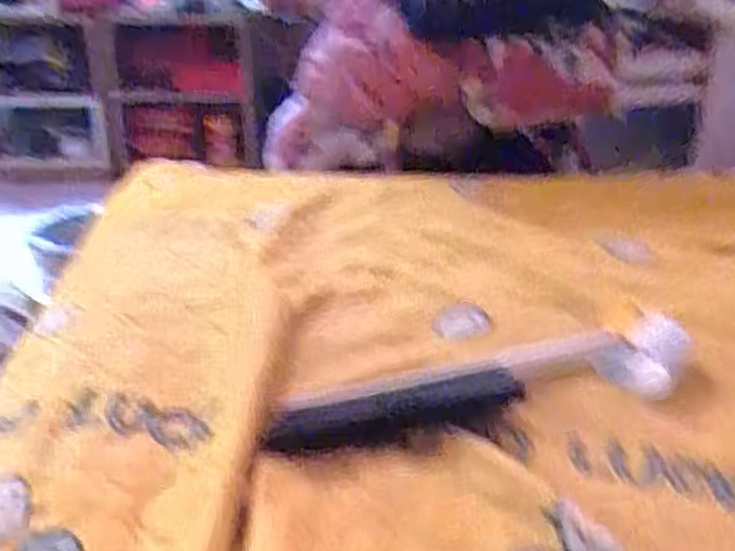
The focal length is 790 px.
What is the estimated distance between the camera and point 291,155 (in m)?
1.838

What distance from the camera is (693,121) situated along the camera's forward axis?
1.685 m

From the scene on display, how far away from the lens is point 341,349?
883mm

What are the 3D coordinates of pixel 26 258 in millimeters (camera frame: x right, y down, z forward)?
(-971, -48, 2278)

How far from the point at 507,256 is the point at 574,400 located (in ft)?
1.021

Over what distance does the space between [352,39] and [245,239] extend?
0.568 meters

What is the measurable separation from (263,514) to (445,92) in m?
1.135

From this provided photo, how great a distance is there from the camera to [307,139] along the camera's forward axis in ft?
5.897

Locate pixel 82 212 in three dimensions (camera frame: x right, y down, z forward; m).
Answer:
(-0.724, -0.159, 2.023)

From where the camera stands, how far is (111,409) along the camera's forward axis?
0.769 m

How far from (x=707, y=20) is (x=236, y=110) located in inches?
64.38

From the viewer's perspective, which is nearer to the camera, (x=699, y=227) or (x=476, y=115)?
(x=699, y=227)

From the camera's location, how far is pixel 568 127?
1671 mm

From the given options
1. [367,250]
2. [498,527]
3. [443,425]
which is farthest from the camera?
[367,250]

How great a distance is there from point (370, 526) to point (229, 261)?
57.5 centimetres

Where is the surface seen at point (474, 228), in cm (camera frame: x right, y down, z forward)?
(15.7, -6.9, 115.4)

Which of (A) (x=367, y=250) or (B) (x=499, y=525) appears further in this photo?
(A) (x=367, y=250)

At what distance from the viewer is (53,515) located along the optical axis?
63.7 cm

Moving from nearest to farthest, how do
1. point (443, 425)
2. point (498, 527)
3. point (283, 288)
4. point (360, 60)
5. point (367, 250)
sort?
point (498, 527), point (443, 425), point (283, 288), point (367, 250), point (360, 60)

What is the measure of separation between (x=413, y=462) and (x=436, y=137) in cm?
105.1

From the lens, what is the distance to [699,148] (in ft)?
5.656

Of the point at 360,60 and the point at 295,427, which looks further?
the point at 360,60

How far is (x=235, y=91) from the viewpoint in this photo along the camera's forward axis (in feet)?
8.553
